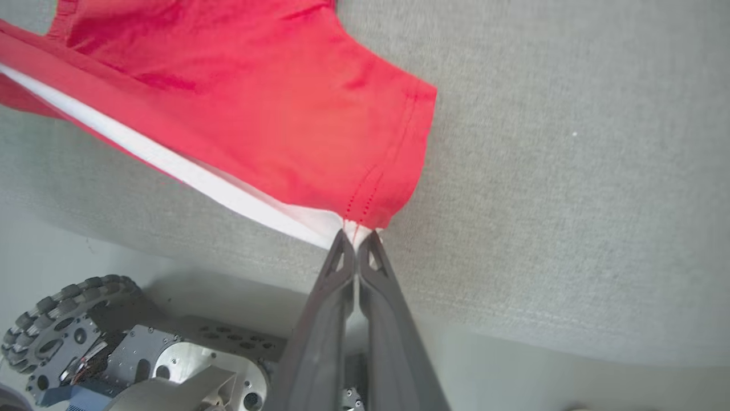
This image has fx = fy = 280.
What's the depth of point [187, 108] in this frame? Around 19.6 centimeters.
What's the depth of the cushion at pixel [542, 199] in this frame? Around 18.8 centimeters.
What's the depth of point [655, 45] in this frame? Around 18.1 centimeters.
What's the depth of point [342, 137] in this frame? Around 19.4 centimeters.
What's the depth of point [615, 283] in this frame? Around 18.9 centimeters.
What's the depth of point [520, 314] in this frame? Around 19.7 centimeters.
